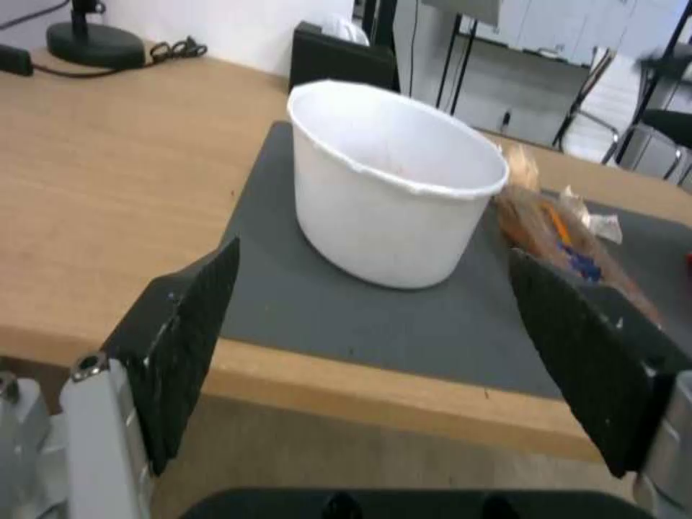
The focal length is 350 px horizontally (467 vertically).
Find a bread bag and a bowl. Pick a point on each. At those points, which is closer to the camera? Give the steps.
Bread bag: at (554, 223), depth ~ 44.3 cm
Bowl: at (392, 189), depth ~ 27.5 cm
Comparison: 27.5 < 44.3
Closer: bowl
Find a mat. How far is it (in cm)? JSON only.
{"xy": [403, 324], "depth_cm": 30.9}
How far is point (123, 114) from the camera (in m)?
0.483
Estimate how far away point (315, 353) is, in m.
0.268
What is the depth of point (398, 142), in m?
0.455
